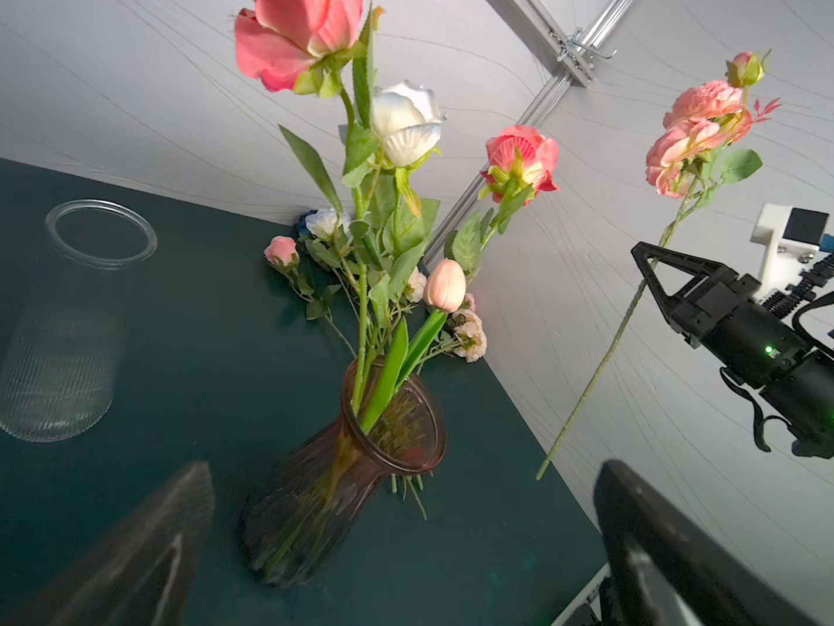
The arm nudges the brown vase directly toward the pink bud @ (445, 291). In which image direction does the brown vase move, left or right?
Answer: right
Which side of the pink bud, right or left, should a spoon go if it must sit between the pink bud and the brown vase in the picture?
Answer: left
